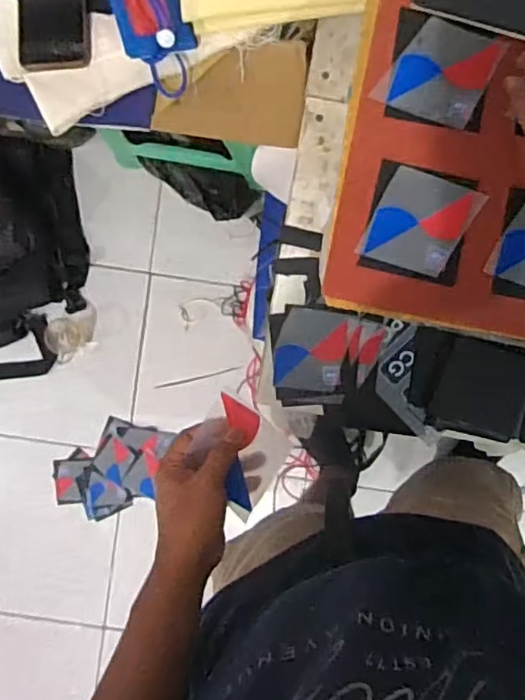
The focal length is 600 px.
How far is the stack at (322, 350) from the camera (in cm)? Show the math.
Edge pixels: (270, 341), (383, 341)
Physical size ≈ 13.1 cm
Apparent size = 383 - 270 = 113 px
Distance from the camera = focal length · physical size / apparent size = 600 · 13.1 / 113 = 69.6 cm
